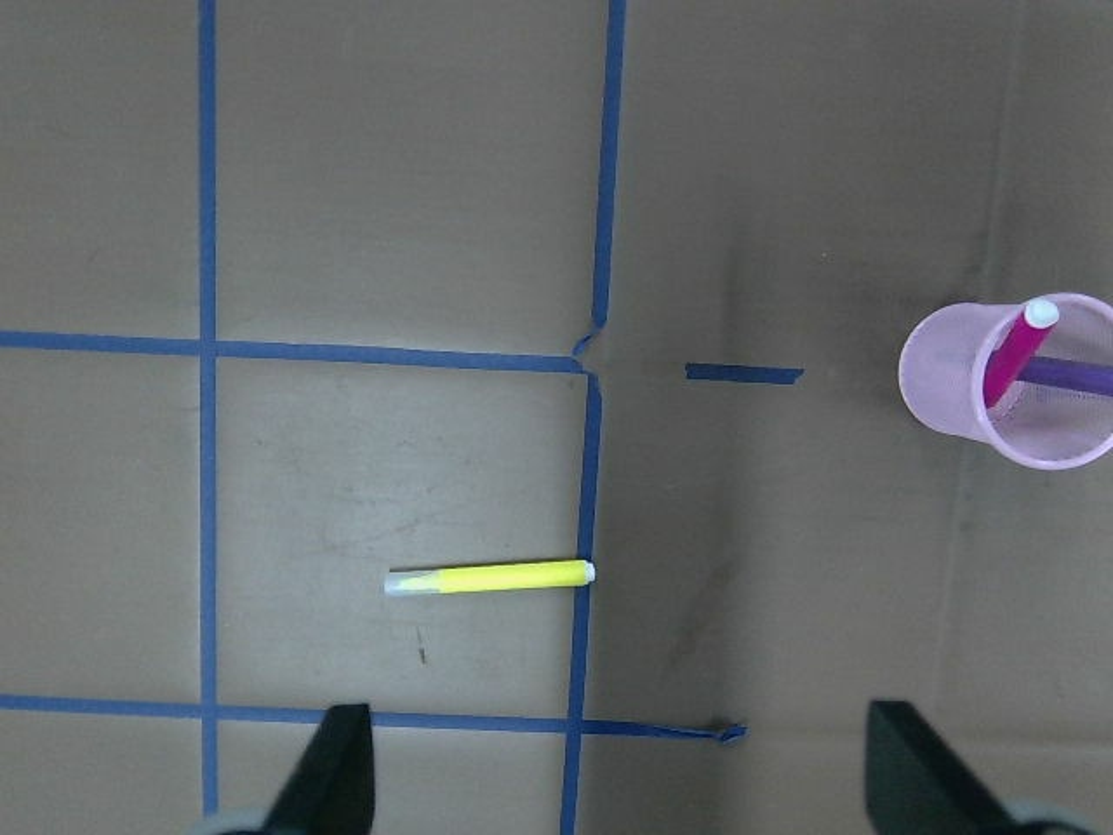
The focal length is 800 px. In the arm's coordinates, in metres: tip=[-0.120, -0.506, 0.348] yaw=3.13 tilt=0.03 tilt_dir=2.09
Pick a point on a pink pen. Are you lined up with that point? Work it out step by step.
Pink pen: pixel (1037, 320)
Going straight down, the gripper lands at: (572, 439)
Error right in the picture ≈ 0.223 m
Error up in the picture ≈ 0.074 m
Picture right, in the arm's axes = (cos(yaw), sin(yaw)) = (cos(3.13), sin(3.13)) = (-1.000, 0.012)
Picture up, in the arm's axes = (-sin(yaw), cos(yaw)) = (-0.012, -1.000)
Move = error right × picture right + error up × picture up = 0.223 × (-1.000, 0.012) + 0.074 × (-0.012, -1.000) = (-0.224, -0.071) m
New position = tip + move = (-0.120, -0.506) + (-0.224, -0.071) = (-0.344, -0.577) m
Distance to move = √((-0.224)² + (-0.071)²) = 0.235 m
Lined up (within 0.02 m)? 0.235 ≥ 0.02, so no
